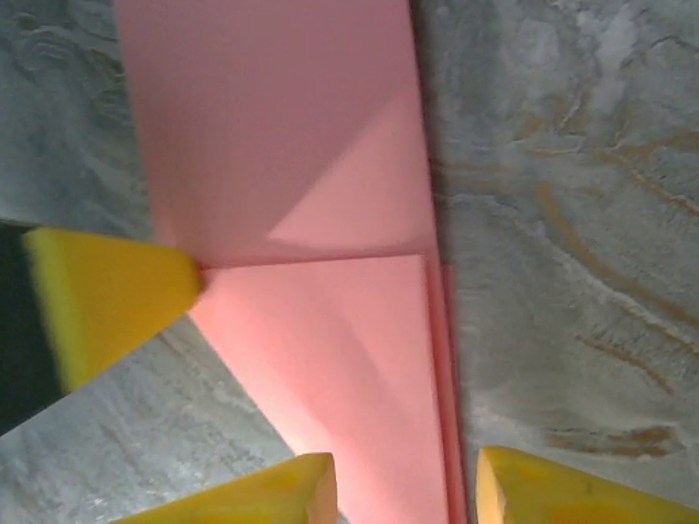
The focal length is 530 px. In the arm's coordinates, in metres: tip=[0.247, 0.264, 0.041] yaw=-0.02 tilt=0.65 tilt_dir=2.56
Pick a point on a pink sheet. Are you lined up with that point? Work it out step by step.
Pink sheet: at (271, 72)
Going straight down, the gripper lands at: (469, 426)
Offset right in the picture: about -0.049 m
Offset up in the picture: about 0.080 m
Picture right, in the arm's axes = (cos(yaw), sin(yaw)) = (cos(-0.02), sin(-0.02)) = (1.000, -0.020)
Picture up, in the arm's axes = (-sin(yaw), cos(yaw)) = (0.020, 1.000)
Move = offset right * picture right + offset up * picture up = -0.049 * (1.000, -0.020) + 0.080 * (0.020, 1.000) = (-0.047, 0.081) m
New position = tip + move = (0.247, 0.264) + (-0.047, 0.081) = (0.200, 0.345) m
Distance to move = sqrt((-0.047)^2 + 0.081^2) = 0.094 m
Lined up (within 0.02 m)? 0.094 >= 0.02, so no
